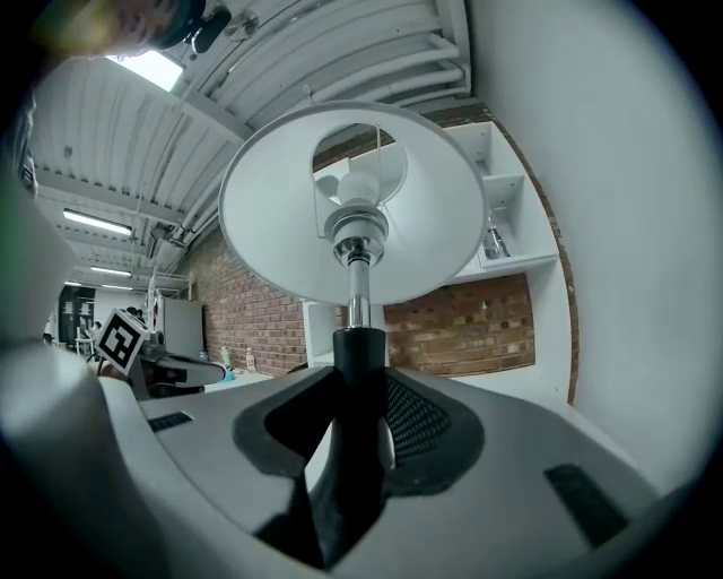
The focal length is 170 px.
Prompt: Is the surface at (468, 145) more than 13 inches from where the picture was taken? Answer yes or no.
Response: Yes

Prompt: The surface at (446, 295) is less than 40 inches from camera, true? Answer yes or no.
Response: Yes

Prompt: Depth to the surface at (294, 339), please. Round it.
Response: 43 inches.

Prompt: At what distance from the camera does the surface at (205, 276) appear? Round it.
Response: 73 inches.

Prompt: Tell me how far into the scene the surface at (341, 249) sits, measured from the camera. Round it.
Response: I'd estimate 6 inches.

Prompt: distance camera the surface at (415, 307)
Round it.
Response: The surface at (415, 307) sits about 33 inches away.

